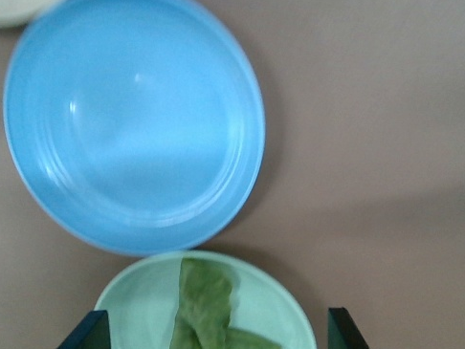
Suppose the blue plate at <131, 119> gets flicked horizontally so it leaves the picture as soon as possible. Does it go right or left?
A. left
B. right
A
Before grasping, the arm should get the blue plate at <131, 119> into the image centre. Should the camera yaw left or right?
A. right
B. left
B
